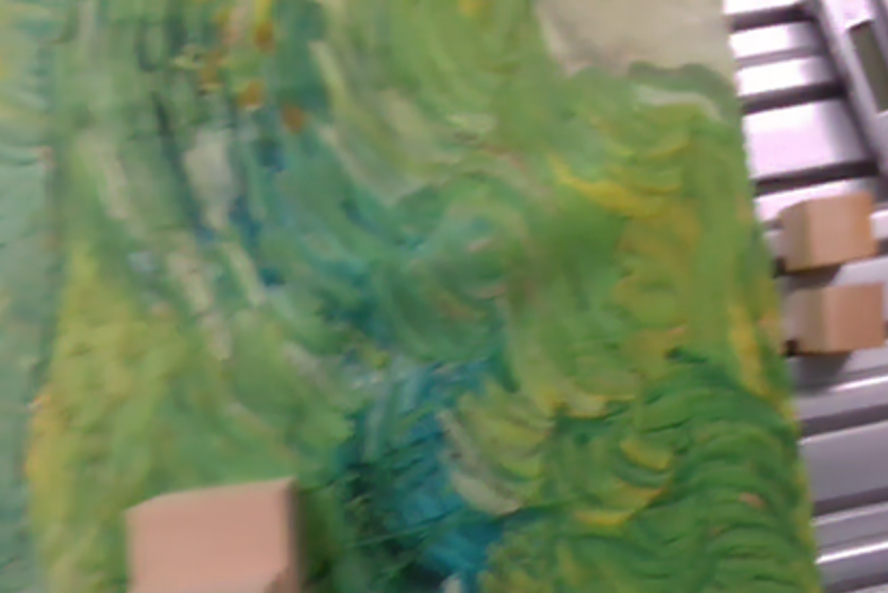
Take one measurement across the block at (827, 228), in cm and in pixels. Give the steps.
Actual size ≈ 3.2 cm
Edges: (823, 197), (833, 265)
Apparent size = √((833 − 823)² + (265 − 197)²) = 69 px
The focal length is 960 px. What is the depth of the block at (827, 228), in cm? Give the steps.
Depth = focal length × actual size / apparent size = 960 × 3.2 / 69 = 44.5 cm
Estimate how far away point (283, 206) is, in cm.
44.7
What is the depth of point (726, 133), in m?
0.47
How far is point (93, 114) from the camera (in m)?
0.44
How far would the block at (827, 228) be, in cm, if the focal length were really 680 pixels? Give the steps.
Depth = focal length × actual size / apparent size = 680 × 3.2 / 69 = 31.5 cm
